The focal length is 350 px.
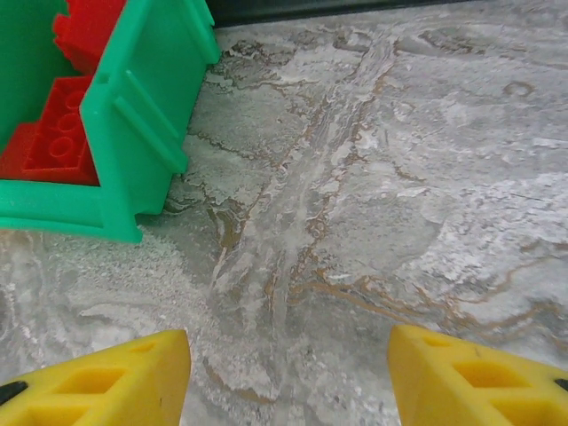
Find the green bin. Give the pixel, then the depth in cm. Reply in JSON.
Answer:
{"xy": [151, 115], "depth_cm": 16.9}

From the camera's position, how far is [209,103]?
0.776ft

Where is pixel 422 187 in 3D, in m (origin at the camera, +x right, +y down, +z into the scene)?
(0.072, -0.013, 0.180)

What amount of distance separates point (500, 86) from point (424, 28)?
0.064m

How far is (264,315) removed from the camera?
0.171 metres

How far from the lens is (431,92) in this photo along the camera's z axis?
20.2cm

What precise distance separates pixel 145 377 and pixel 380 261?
0.126 m

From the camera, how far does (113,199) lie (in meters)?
0.160

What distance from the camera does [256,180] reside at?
0.667 feet

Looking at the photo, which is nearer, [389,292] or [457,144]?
[389,292]

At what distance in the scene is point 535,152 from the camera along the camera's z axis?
0.572 feet

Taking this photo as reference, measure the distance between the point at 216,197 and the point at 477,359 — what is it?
161 mm

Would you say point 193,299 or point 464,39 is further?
point 464,39

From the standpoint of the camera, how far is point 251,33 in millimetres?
256

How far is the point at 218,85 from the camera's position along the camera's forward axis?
0.791 feet

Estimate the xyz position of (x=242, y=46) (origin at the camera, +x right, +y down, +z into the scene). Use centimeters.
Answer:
(-3.1, -12.2, 25.2)

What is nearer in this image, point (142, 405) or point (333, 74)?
point (142, 405)

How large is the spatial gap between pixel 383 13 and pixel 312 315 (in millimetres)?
206
